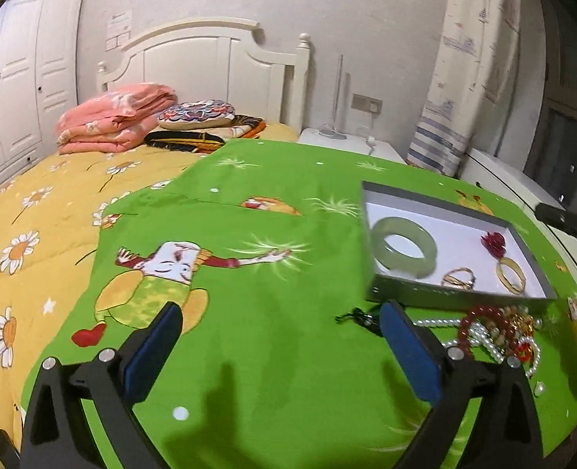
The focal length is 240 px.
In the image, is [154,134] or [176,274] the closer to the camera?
[176,274]

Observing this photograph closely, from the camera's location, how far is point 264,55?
1.051m

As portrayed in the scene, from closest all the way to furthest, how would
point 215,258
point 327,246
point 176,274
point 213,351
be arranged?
point 213,351 → point 176,274 → point 215,258 → point 327,246

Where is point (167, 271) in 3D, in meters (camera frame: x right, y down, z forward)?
(-0.108, 0.033, 0.197)

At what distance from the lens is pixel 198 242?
23.0 centimetres

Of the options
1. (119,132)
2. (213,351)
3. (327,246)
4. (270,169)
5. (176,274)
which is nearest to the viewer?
(213,351)

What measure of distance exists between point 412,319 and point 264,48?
56.90 inches

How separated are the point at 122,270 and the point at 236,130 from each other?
0.960 m

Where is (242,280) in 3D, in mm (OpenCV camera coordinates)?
(-39, 39, 199)

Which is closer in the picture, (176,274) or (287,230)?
(176,274)

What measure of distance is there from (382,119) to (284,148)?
1036 millimetres

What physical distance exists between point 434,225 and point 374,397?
0.831ft

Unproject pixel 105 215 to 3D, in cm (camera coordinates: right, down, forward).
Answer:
(-31.1, -3.3, 32.6)

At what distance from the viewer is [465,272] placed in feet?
0.741

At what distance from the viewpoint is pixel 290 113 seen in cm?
124.8

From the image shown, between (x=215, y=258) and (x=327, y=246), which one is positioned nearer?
(x=215, y=258)

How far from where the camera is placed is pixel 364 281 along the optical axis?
20.3 cm

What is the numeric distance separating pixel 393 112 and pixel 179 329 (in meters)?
1.465

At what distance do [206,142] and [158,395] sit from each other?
3.044 ft

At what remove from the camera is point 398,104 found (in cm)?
113.9

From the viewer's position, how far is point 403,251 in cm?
24.4

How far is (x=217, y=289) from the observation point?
0.619ft

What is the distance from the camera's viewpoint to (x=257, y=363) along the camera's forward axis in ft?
0.473
